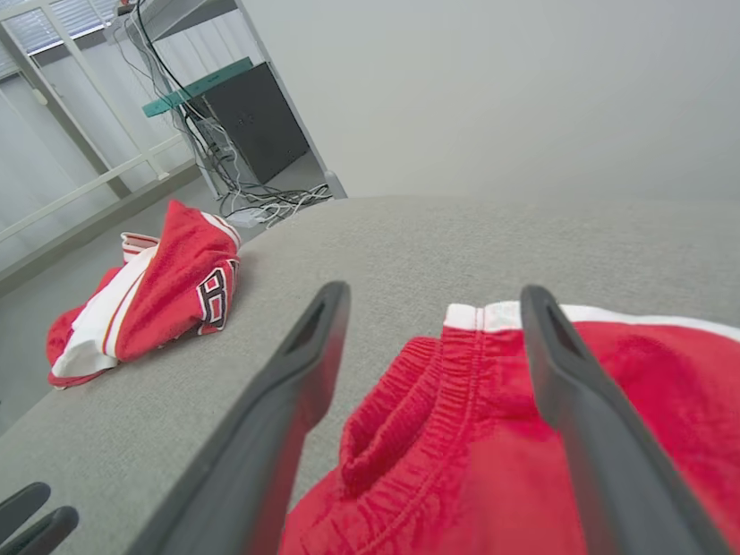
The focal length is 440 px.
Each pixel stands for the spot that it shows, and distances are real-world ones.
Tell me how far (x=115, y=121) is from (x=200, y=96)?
95.8cm

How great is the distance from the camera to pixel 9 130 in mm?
2284

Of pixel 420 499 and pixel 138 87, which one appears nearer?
pixel 420 499

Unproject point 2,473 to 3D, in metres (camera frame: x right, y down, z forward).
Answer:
(-0.273, 0.146, 0.359)

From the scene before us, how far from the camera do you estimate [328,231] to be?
0.493 metres

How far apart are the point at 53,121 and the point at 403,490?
9.326 feet

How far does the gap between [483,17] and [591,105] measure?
7.41 inches

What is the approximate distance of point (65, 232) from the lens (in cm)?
245.0

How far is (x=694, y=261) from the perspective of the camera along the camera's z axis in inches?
8.93

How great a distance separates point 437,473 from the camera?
0.151m

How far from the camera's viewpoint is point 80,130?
7.899 ft

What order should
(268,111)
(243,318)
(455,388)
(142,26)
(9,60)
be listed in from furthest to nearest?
1. (9,60)
2. (268,111)
3. (142,26)
4. (243,318)
5. (455,388)

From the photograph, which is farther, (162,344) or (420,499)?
(162,344)

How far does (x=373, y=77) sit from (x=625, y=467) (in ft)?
2.692

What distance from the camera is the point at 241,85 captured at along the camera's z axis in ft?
6.216

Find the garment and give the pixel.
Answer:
[527,487]

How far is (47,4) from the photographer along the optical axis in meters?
2.093

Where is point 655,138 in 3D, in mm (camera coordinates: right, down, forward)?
(351, -173, 491)
